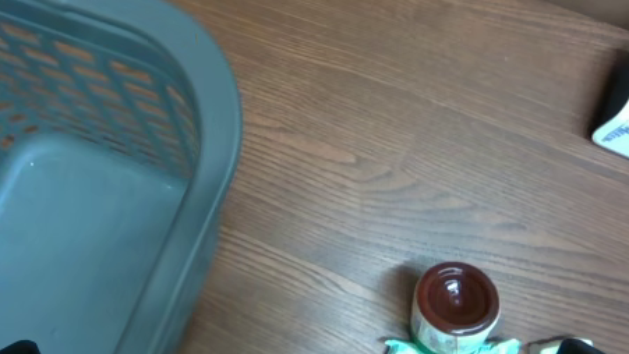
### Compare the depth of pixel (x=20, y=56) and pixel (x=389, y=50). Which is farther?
Pixel (x=389, y=50)

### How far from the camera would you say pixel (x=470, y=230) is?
0.473 meters

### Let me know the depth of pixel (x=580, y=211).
0.484 meters

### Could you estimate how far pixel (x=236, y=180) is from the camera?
0.474 meters

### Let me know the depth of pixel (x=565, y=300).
0.460 meters

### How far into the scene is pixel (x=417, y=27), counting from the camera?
0.528 meters

